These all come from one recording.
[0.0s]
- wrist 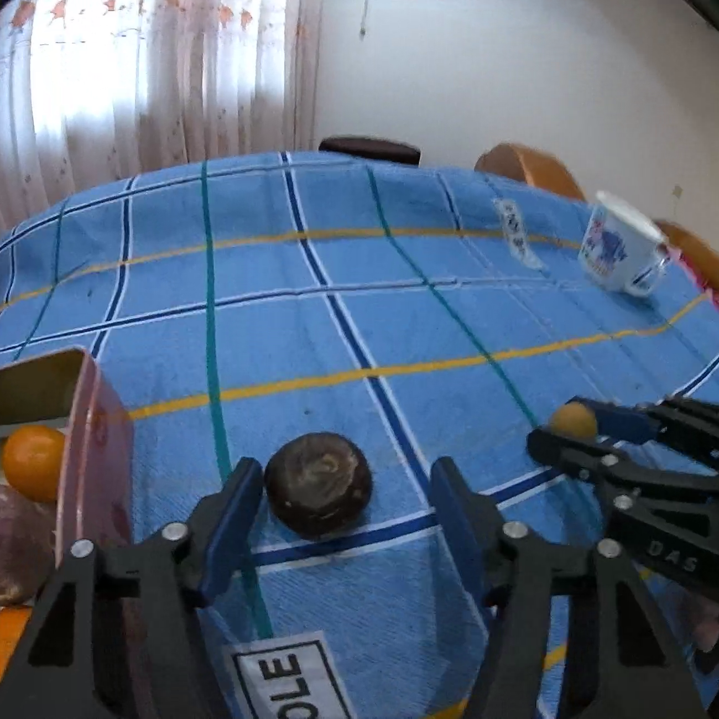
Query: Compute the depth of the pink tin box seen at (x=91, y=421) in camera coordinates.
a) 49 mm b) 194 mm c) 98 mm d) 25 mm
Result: c
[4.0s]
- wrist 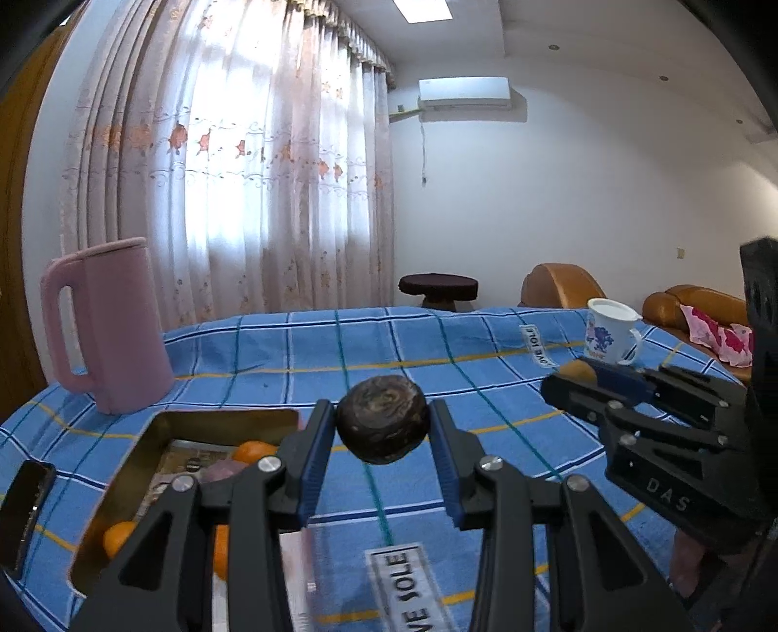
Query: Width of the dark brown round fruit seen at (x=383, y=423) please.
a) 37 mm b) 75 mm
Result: a
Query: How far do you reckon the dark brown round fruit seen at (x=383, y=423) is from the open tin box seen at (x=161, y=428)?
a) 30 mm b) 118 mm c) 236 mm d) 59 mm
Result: c
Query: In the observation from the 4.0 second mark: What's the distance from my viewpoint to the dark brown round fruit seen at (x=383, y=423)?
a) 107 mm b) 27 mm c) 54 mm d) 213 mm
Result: a
